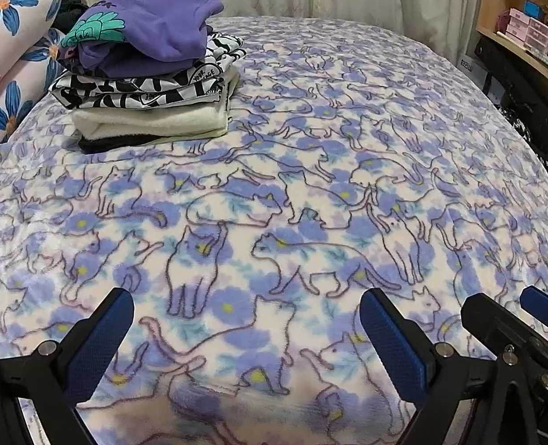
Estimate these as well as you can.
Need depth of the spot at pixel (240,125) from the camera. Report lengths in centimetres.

About 44.9 centimetres from the camera.

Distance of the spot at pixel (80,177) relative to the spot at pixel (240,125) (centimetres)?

About 28.4 centimetres apart.

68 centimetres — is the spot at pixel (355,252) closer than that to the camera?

Yes

